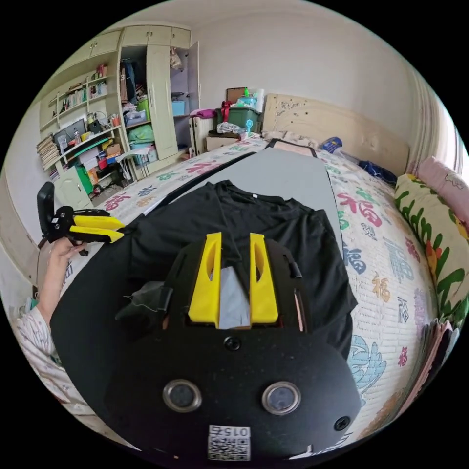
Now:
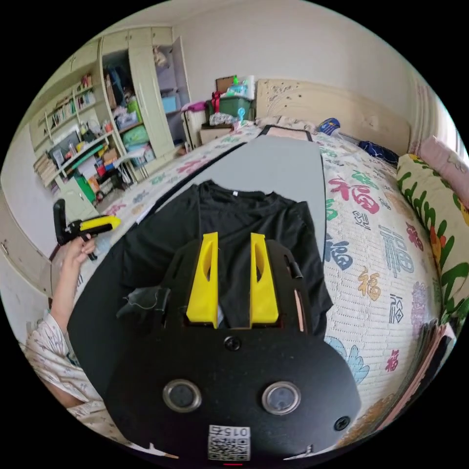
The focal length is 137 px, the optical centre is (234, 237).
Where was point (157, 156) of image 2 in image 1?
[160, 158]
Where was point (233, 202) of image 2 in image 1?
[255, 204]
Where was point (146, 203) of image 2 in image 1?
[155, 197]
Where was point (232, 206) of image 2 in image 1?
[254, 207]
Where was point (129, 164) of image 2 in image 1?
[131, 162]
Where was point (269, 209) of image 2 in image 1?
[291, 214]
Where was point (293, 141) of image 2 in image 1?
[299, 156]
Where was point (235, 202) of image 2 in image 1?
[257, 204]
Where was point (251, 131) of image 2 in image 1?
[258, 143]
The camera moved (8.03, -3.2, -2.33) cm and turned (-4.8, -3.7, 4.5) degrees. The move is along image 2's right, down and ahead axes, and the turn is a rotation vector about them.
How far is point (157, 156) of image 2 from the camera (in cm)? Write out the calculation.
Same point in image 1: (160, 158)
Lens distortion: too large to triangulate
Depth ~ 228.2 cm
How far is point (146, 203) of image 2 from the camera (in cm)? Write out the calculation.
Same point in image 1: (155, 197)
Lens distortion: too large to triangulate
Depth ~ 52.8 cm
